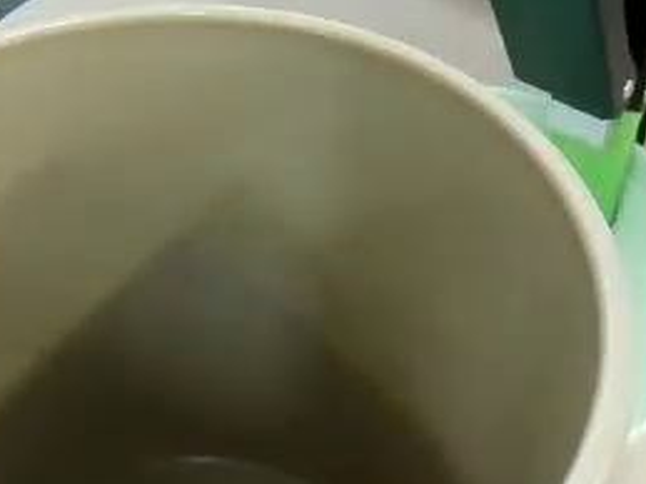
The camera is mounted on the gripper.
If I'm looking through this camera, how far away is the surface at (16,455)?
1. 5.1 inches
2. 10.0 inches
1.
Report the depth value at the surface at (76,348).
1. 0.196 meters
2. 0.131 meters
2.
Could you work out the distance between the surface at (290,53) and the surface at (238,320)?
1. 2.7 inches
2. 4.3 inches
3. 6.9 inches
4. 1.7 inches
4.
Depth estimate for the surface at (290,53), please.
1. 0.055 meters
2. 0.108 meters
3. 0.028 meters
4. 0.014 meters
2.
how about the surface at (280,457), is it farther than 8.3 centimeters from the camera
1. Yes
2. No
1.
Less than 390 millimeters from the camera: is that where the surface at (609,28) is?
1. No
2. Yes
2.
